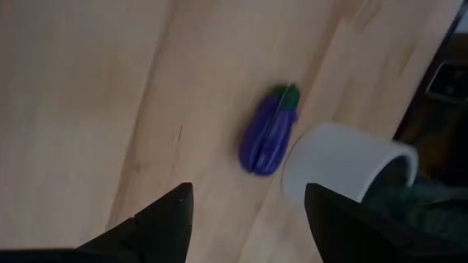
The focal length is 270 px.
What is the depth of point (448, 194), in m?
0.180
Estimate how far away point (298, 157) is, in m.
0.244
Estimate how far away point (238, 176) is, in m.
0.228
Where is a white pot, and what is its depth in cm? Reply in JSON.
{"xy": [344, 161], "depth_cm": 21.5}
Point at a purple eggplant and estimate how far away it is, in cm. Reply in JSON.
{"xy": [269, 136], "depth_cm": 19.1}
